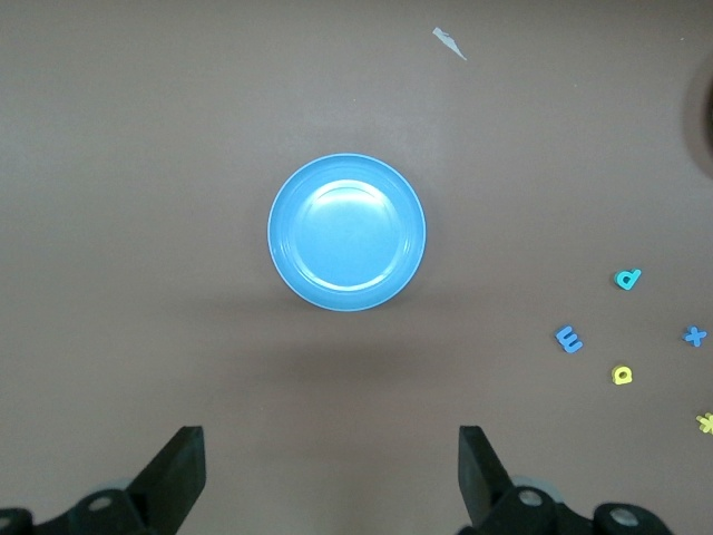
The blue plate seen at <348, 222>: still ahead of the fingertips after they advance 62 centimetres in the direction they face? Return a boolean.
False
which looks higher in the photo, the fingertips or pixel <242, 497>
The fingertips
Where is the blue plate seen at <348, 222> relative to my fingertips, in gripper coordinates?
Left 0.6 centimetres, then up 9.2 centimetres, then forward 40.2 centimetres
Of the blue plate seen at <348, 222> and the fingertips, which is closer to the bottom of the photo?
The fingertips
